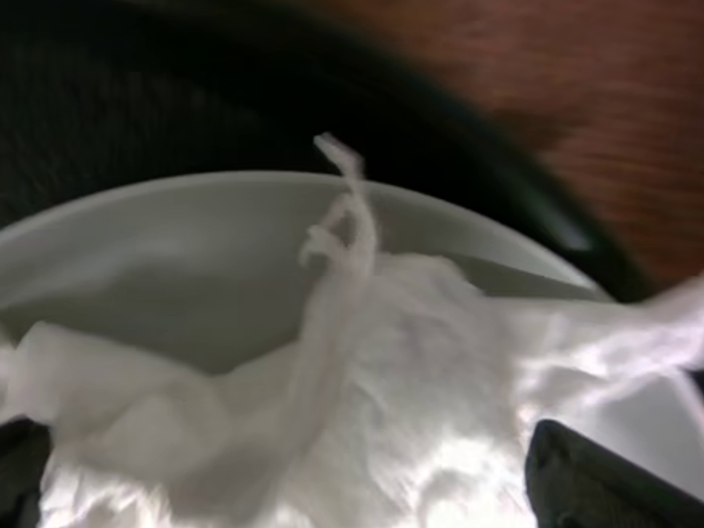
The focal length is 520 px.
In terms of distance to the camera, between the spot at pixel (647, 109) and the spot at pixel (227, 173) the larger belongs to the spot at pixel (647, 109).
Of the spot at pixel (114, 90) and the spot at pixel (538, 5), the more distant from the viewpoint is the spot at pixel (538, 5).
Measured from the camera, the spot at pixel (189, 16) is 87 mm away.
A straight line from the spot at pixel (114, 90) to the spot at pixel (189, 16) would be 21 mm long.
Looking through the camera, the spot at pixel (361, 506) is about 98 mm away.
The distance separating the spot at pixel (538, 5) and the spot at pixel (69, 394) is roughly 127 mm.
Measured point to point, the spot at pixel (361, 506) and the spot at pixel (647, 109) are 105 mm apart.
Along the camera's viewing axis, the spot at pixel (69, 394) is 99 mm out.
